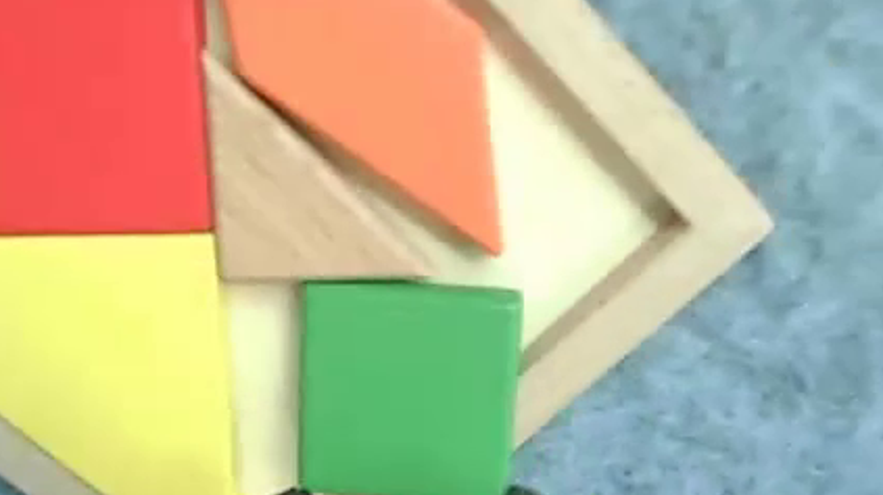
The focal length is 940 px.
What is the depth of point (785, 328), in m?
0.161
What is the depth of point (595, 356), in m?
0.156
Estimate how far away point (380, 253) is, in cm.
14.9
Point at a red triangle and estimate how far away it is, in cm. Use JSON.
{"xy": [44, 107], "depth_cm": 14.0}
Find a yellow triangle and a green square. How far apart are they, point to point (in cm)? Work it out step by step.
Yellow triangle: at (90, 337), depth ≈ 15.4 cm
Green square: at (410, 364), depth ≈ 15.1 cm
Difference in the image plane ≈ 5.2 cm
Depth difference = 15.4 - 15.1 = 0.3 cm
Distance = √(difference in the image plane² + depth difference²) = √(5.2² + 0.3²) = 5.2 cm
